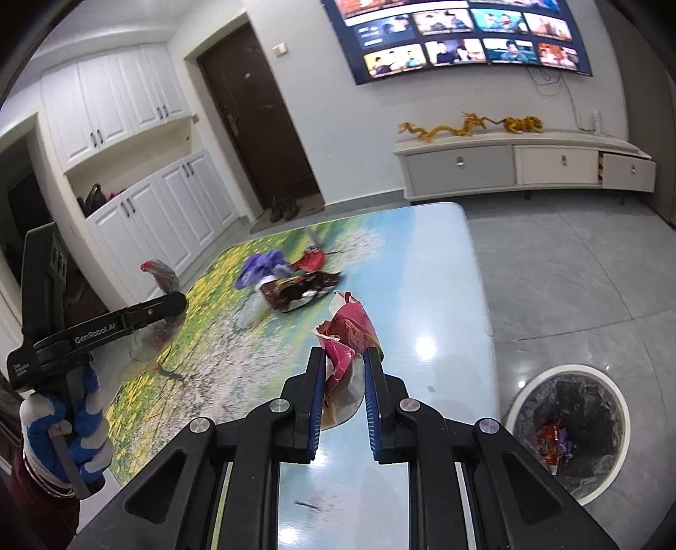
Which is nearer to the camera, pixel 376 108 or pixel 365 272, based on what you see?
pixel 365 272

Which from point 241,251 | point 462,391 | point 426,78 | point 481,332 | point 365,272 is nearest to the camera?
point 462,391

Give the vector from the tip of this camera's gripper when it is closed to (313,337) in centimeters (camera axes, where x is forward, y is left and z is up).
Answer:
(16.2, 3.5, -2.0)

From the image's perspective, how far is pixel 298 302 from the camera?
1.096ft

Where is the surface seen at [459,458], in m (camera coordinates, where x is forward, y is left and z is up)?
(0.061, -0.035, -0.051)

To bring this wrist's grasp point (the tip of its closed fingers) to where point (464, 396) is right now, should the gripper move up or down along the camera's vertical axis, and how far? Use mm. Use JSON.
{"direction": "down", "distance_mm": 50}

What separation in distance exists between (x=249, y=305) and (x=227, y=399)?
13.5 cm

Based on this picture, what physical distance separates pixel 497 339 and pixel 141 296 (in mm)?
2086

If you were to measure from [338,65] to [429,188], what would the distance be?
930 mm

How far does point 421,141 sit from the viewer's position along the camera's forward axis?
119.6cm

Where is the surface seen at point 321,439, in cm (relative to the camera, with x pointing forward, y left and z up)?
(19.3, 1.9, -12.7)

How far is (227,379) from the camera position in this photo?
28.1 centimetres

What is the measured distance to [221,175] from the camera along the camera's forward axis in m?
2.234

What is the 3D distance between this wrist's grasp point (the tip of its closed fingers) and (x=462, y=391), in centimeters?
12.0

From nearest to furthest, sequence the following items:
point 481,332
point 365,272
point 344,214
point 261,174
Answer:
1. point 481,332
2. point 365,272
3. point 344,214
4. point 261,174

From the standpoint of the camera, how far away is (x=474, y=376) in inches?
7.51

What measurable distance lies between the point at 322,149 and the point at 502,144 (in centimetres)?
110.5

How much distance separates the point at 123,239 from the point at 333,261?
180.3cm

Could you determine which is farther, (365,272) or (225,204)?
(225,204)

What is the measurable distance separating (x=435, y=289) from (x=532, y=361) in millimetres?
560

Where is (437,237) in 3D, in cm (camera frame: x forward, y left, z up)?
(36.1, -13.7, 7.4)

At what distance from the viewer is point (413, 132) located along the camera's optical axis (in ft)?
3.950

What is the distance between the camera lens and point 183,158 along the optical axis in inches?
70.76

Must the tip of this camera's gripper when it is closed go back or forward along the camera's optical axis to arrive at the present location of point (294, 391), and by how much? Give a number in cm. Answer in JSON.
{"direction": "back", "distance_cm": 4.3}

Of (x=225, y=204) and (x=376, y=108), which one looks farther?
(x=225, y=204)

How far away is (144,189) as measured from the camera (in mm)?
1452

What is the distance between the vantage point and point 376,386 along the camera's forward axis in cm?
8.7
